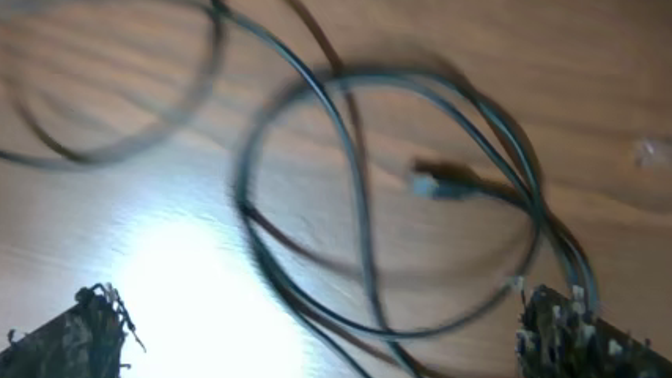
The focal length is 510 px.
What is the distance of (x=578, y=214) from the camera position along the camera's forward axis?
282 millimetres

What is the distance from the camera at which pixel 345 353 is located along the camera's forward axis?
29.3 centimetres

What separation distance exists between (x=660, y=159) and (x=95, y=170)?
0.299 meters

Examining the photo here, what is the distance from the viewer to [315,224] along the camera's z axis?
279 millimetres

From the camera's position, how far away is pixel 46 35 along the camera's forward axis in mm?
249

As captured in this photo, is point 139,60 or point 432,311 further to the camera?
point 432,311

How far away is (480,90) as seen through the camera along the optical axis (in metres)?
0.263

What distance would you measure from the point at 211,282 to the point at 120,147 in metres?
0.089

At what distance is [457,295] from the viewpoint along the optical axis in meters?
0.291

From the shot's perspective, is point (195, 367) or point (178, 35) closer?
point (178, 35)

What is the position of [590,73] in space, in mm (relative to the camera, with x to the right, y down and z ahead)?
(129, -59, 263)

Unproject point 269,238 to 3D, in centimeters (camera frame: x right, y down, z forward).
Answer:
(-3.7, 2.7, 28.0)

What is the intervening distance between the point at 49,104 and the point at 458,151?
21.7 centimetres

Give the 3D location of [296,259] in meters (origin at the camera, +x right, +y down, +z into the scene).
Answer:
(-0.022, 0.038, 0.283)

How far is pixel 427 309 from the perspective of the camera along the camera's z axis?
0.962 ft

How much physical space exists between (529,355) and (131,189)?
0.752ft

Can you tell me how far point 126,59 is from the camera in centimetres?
25.4

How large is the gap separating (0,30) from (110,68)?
60 mm

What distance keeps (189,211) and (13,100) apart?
0.360ft

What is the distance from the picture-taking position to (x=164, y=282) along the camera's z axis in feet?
0.935

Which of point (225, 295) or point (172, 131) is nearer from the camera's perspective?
point (172, 131)
